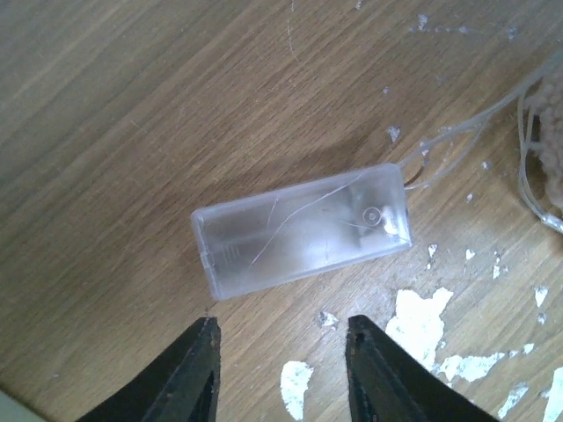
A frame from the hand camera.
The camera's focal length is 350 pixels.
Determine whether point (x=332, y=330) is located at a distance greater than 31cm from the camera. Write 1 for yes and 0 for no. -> 0
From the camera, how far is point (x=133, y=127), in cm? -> 12.7cm
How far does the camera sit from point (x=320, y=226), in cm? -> 14.0cm
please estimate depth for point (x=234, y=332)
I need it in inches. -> 5.5in
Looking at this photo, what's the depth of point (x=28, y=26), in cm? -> 11.9cm
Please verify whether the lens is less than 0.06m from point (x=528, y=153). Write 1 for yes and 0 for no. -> 0
